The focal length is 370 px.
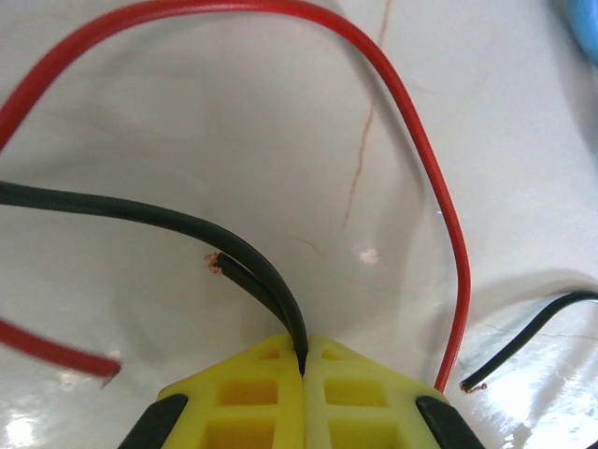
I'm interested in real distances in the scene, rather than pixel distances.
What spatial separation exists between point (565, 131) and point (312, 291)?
0.08 metres

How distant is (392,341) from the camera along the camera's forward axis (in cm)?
10.7

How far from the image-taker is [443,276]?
0.341 ft

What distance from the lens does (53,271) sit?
0.08 m

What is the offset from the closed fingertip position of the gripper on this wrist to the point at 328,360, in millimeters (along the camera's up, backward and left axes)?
(5, 15, -5)

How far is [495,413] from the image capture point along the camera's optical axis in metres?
0.13

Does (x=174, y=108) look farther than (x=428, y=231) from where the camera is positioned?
No

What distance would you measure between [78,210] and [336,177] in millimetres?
57

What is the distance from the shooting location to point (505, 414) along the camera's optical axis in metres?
0.13

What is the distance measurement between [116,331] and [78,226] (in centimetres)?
2.7

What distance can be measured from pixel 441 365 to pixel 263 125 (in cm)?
9.0

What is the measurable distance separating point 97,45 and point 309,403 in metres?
0.08

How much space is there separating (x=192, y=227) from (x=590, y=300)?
0.409 feet

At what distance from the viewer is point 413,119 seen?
0.09m

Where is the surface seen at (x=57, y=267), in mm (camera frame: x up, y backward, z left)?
(-10, -81, 53)

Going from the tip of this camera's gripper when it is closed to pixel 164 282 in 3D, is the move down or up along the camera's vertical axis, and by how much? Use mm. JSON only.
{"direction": "up", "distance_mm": 20}

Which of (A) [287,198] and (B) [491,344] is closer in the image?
(A) [287,198]

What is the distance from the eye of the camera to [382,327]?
0.343 ft

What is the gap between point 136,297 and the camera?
8.7 centimetres

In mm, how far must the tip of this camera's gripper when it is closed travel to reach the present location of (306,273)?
21

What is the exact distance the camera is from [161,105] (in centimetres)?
7.6

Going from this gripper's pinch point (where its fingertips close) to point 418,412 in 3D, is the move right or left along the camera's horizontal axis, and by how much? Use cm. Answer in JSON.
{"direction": "right", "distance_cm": 1.8}

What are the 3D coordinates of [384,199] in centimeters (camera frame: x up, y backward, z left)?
(0.6, -9.3, -2.2)

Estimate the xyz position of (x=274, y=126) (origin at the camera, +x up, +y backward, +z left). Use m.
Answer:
(0.022, -0.082, 0.005)

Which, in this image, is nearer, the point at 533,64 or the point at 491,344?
the point at 533,64
